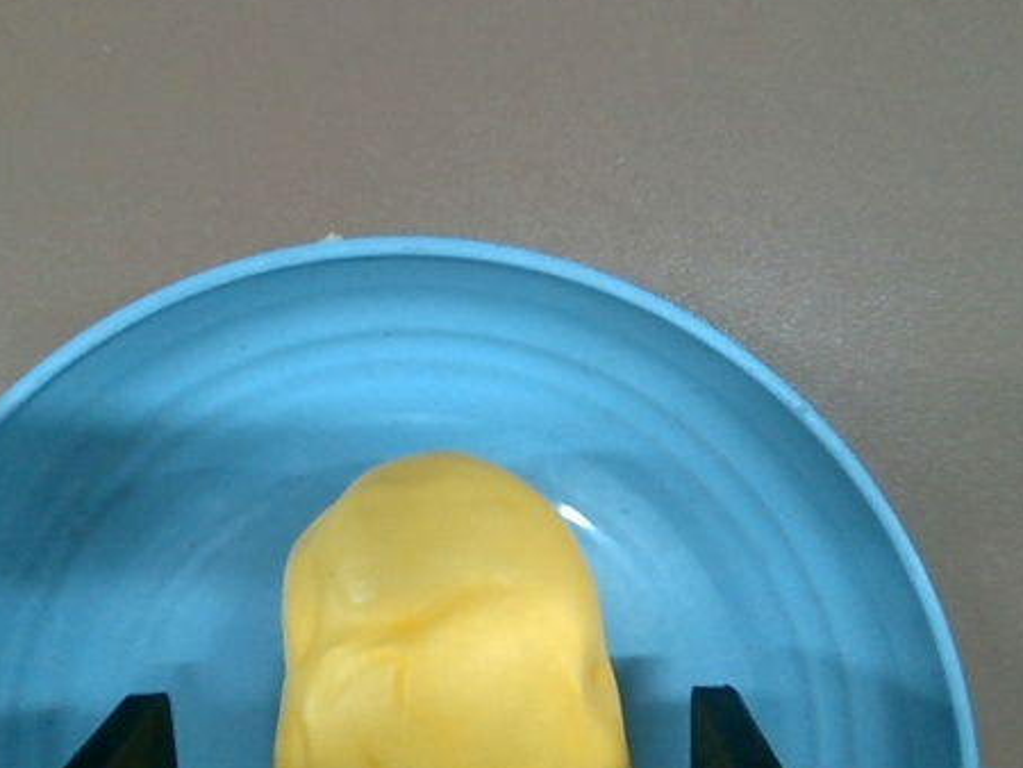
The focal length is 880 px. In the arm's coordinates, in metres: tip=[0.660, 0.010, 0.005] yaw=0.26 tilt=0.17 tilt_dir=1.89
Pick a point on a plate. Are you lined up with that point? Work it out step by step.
Plate: pixel (103, 471)
Spot straight below the gripper: (436, 725)
Offset right in the picture ≈ -0.058 m
Offset up in the picture ≈ 0.049 m
Picture right, in the arm's axes = (cos(yaw), sin(yaw)) = (cos(0.26), sin(0.26)) = (0.966, 0.257)
Picture up, in the arm's axes = (-sin(yaw), cos(yaw)) = (-0.257, 0.966)
Move = offset right × picture right + offset up × picture up = -0.058 × (0.966, 0.257) + 0.049 × (-0.257, 0.966) = (-0.069, 0.032) m
Goal = tip + move = (0.660, 0.010) + (-0.069, 0.032) = (0.591, 0.042) m
Distance to move = √((-0.069)² + 0.032²) = 0.076 m
Lined up (within 0.02 m)? 0.076 ≥ 0.02, so no
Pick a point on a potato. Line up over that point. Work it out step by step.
Potato: pixel (451, 694)
Spot straight below the gripper: (436, 725)
Offset right in the picture ≈ 0.006 m
Offset up in the picture ≈ 0.019 m
Picture right, in the arm's axes = (cos(yaw), sin(yaw)) = (cos(0.26), sin(0.26)) = (0.966, 0.257)
Picture up, in the arm's axes = (-sin(yaw), cos(yaw)) = (-0.257, 0.966)
Move = offset right × picture right + offset up × picture up = 0.006 × (0.966, 0.257) + 0.019 × (-0.257, 0.966) = (0.001, 0.020) m
Goal = tip + move = (0.660, 0.010) + (0.001, 0.020) = (0.661, 0.030) m
Distance to move = √(0.001² + 0.020²) = 0.02002 m
Lined up to begin with (within 0.02 m)? 0.02002 ≥ 0.02, so no
